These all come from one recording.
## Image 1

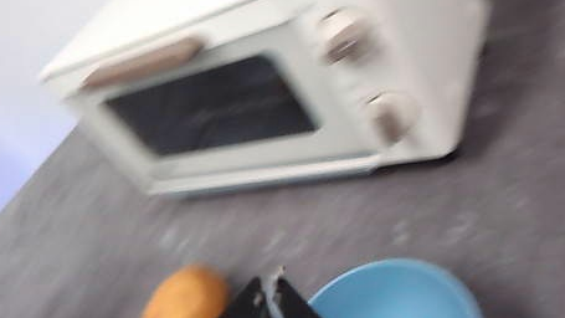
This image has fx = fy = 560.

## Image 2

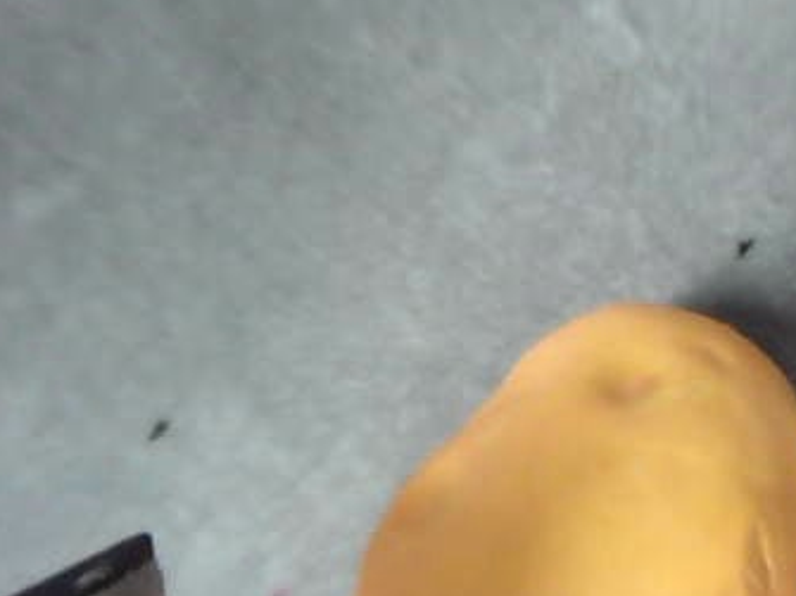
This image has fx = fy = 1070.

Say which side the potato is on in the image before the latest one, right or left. left
